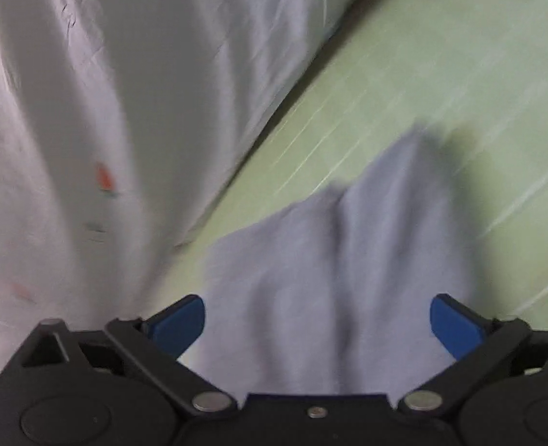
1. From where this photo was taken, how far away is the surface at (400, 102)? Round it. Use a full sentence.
In camera coordinates, the surface at (400, 102) has a depth of 26 centimetres.
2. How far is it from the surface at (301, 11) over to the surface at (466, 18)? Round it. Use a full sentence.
From the surface at (301, 11) to the surface at (466, 18) it is 18 centimetres.
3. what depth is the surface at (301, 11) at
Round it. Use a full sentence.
Measured from the camera, the surface at (301, 11) is 34 centimetres away.
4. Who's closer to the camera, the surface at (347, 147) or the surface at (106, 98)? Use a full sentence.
Comparing how far the surface at (347, 147) and the surface at (106, 98) are from the camera, the nearer is the surface at (347, 147).
